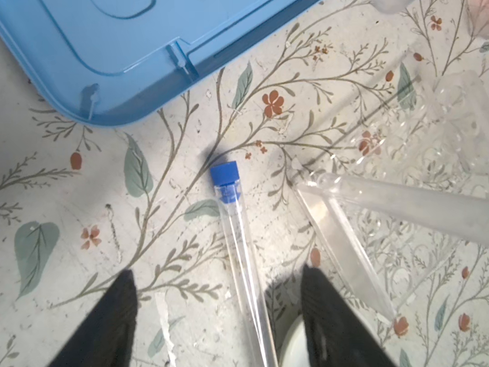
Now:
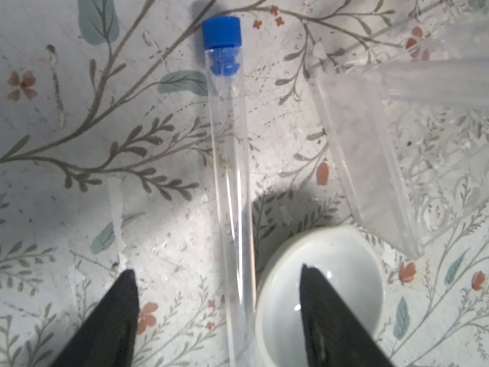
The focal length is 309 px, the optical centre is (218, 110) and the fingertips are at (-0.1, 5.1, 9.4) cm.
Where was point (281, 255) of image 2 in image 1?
[294, 331]
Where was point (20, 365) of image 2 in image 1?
out of view
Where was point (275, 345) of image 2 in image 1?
out of view
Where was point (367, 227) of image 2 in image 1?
[357, 295]
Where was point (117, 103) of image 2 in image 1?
[156, 235]
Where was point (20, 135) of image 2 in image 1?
[91, 274]
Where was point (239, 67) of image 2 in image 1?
[239, 194]
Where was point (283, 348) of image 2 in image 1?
out of view
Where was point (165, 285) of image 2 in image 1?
out of view
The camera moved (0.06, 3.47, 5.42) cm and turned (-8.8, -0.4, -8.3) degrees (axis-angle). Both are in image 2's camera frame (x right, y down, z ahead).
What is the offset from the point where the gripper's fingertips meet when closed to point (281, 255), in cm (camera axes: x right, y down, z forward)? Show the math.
Same point in image 1: (294, 331)
Lens distortion: small, but non-square pixels can throw off triangulation
Estimated depth ~ 12.6 cm
Right of the camera ~ 2.5 cm
Down from the camera ~ 5.5 cm
Offset = (right, down, depth) - fingertips = (2.5, 5.5, 12.6) - (-0.1, 5.1, 9.4) = (2.6, 0.4, 3.2) cm
If I closed now, would that point be between the fingertips? no
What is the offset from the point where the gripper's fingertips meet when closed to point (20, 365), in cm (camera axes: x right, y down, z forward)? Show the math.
Same point in image 1: out of view, so can't triangulate
Estimated depth ~ 12.2 cm
Right of the camera ~ -7.9 cm
Down from the camera ~ 9.4 cm
Offset = (right, down, depth) - fingertips = (-7.9, 9.4, 12.2) - (-0.1, 5.1, 9.4) = (-7.8, 4.3, 2.8) cm
If I closed now, would that point be between the fingertips? no
